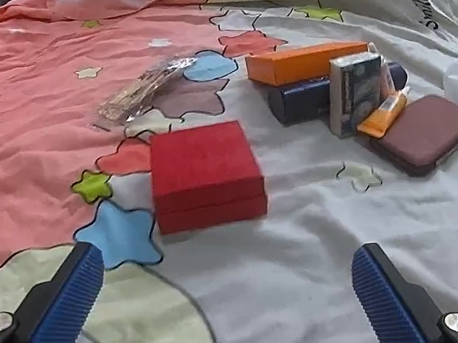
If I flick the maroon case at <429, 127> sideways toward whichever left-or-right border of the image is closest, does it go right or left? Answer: right
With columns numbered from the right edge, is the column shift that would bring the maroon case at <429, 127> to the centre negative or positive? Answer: positive
